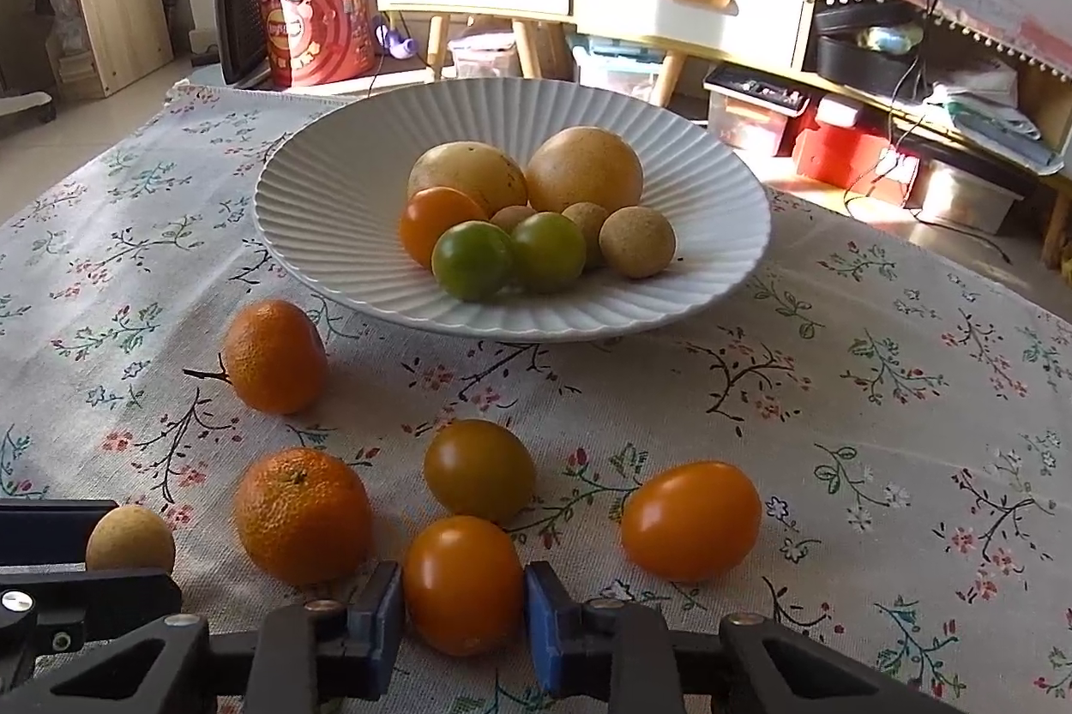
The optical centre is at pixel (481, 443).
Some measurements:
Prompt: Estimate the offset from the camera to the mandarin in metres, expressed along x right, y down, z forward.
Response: [-0.040, 0.021, 0.156]

